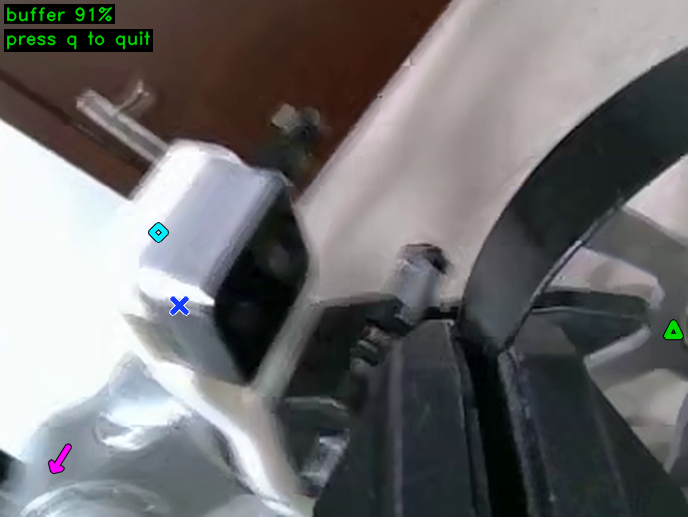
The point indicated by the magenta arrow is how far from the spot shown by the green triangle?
Roughly 19.5 cm
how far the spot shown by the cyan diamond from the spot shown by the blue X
Roughly 1.6 cm
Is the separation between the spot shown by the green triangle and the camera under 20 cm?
Yes
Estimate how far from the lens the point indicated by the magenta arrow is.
Roughly 23.3 cm
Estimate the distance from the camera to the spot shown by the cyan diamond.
Roughly 14.7 cm
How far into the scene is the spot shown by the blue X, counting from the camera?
Roughly 14.2 cm
